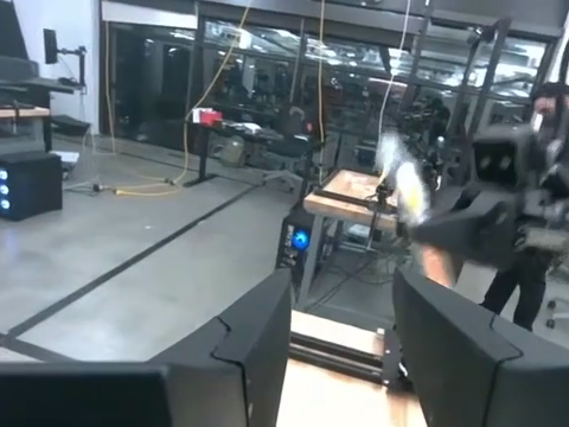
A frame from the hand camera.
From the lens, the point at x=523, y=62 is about 410 cm away.
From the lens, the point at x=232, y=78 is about 477 cm away.
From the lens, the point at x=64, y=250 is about 284 cm away.
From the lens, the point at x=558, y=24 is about 389 cm away.
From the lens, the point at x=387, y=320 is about 241 cm away.
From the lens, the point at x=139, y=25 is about 486 cm away.
